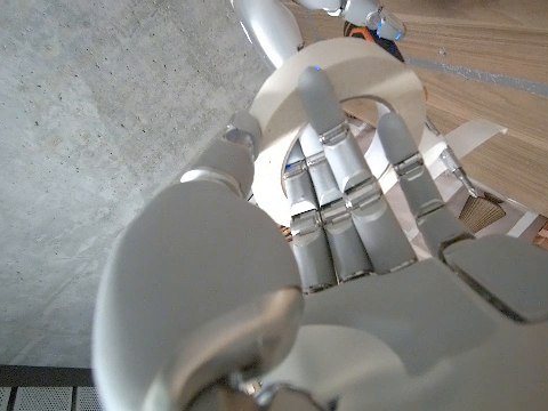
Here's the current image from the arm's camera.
Quick one: how much further out is pixel [118, 119] than pixel [387, 83]? 707 mm
From where this photo was taken, how far away is pixel [345, 155]? 106 mm
what is distance of pixel [504, 81] to the camera 354 mm
